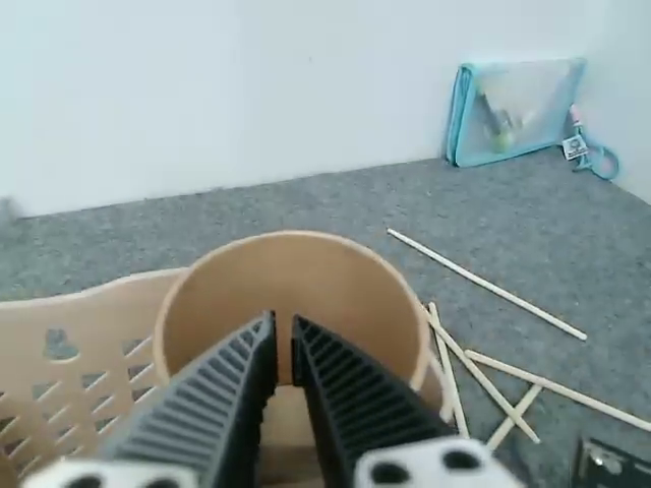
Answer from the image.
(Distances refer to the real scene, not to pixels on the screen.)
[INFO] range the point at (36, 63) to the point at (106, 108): 62 mm.
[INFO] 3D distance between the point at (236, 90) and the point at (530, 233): 341 mm.
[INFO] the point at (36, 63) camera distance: 368 mm.
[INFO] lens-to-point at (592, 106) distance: 633 mm.
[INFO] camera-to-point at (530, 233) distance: 497 mm.
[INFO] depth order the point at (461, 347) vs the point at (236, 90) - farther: The point at (236, 90).
